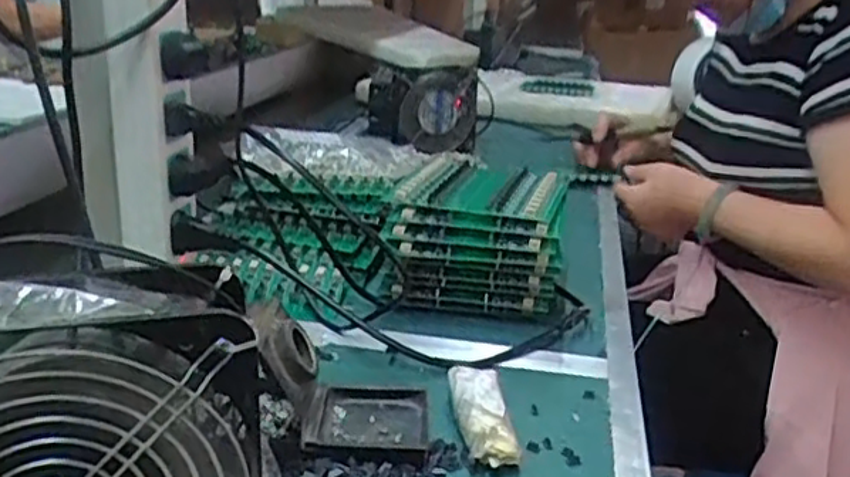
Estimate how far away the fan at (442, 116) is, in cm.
117.8
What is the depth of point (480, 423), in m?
0.480
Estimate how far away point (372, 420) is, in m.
0.474
